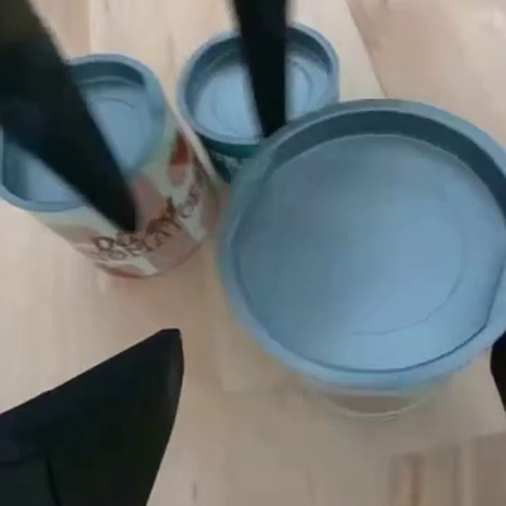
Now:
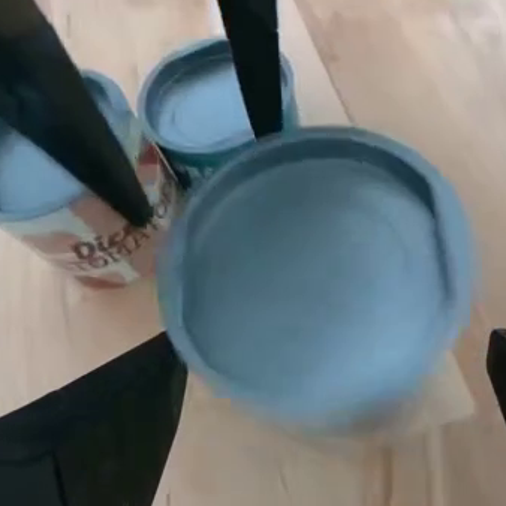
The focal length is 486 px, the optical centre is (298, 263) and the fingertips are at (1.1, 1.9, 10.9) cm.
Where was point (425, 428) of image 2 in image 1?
[458, 440]
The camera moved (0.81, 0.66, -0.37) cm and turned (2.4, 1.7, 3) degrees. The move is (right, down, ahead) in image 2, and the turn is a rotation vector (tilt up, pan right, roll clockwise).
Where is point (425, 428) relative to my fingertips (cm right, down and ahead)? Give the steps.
Match in image 1: (458, 440)
Lens distortion: small
Corrected for the turn = (458, 440) rotated by (-2.4, -1.7, -3) degrees = (454, 453)
Shift in x = 454 - 425 = 29 px
Pixels from centre = 454 - 298 = 156 px
Depth = (focal length × move right - pixels from centre × move ahead) / shift = (486 × 0.81 - 156 × (-0.37)) / 29 = (393.66 - (-57.72)) / 29 = 451.38 / 29 = 15.6 cm
Right of the camera = (x - centre x) × depth / focal length = (425 - 298) × 15.6 / 486 = 4.1 cm
Down from the camera = (y - centre y) × depth / focal length = (428 - 263) × 15.6 / 486 = 5.3 cm
Offset = (right, down, depth) - fingertips = (4.1, 5.3, 15.6) - (1.1, 1.9, 10.9) = (3.0, 3.4, 4.7) cm
Between the fingers? no
